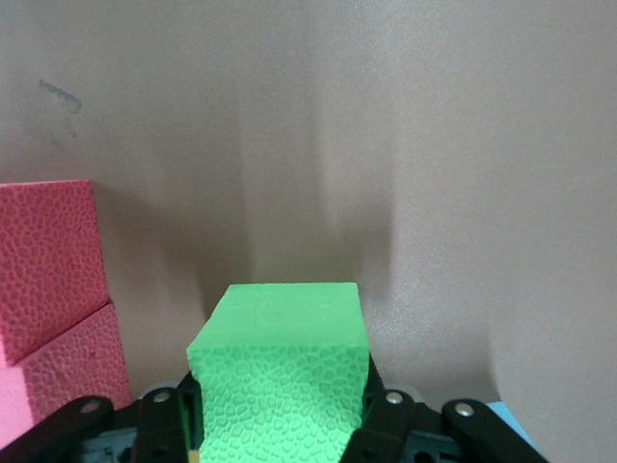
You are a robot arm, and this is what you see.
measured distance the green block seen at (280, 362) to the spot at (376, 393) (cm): 3
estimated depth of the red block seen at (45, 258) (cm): 14
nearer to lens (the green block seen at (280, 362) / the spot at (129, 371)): green block seen at (280, 362)
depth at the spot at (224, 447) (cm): 12
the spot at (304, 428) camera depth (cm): 12
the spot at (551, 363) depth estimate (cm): 18
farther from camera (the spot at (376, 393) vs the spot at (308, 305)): spot at (308, 305)
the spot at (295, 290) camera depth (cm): 16
